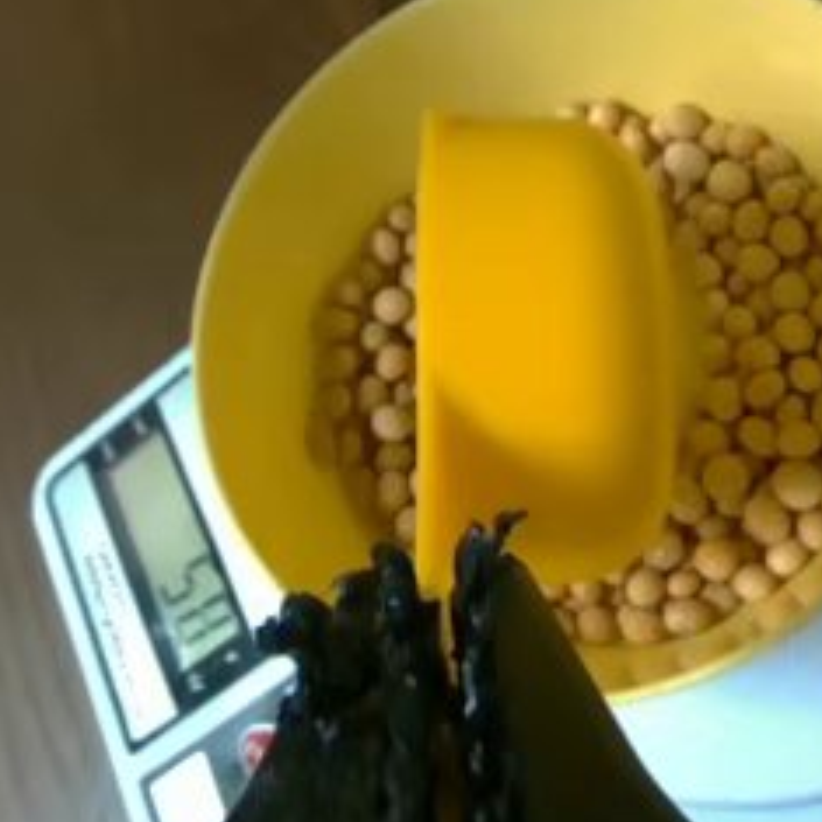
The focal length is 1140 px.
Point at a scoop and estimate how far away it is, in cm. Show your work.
Location: (550, 355)
Opposite edges: (551, 583), (555, 121)
Span in pixels = sqrt((555 - 551)**2 + (583 - 121)**2) = 462 px
Physical span ~ 5.5 cm
Distance = focal length * physical span / span in pixels = 1140 * 5.5 / 462 = 13.6 cm
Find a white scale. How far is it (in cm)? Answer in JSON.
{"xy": [809, 750], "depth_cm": 17.4}
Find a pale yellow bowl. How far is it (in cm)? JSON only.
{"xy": [652, 29], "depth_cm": 19.4}
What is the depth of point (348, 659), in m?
0.082
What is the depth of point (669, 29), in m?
0.192
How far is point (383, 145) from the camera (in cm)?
20.4
